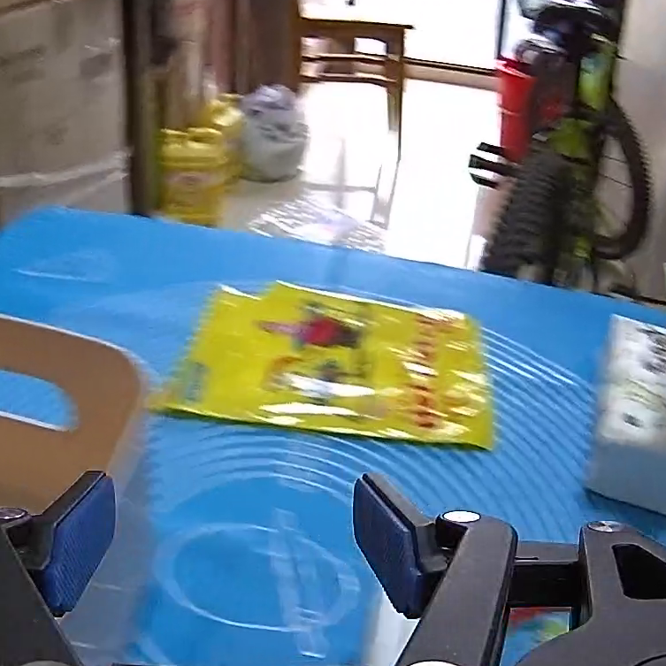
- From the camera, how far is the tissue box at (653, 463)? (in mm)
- 323 millimetres
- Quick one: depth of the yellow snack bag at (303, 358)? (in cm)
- 45.6 centimetres
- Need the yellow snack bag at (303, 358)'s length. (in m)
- 0.209 metres
